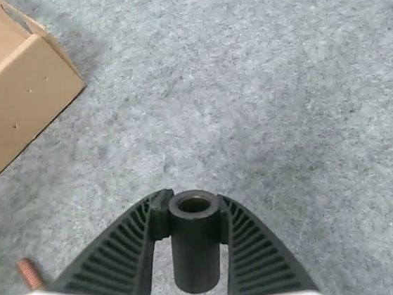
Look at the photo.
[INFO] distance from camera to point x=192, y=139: 25.4cm
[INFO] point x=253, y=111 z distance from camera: 25.2cm
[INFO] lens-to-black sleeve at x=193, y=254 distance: 12.1cm
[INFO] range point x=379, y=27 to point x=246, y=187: 17.7cm
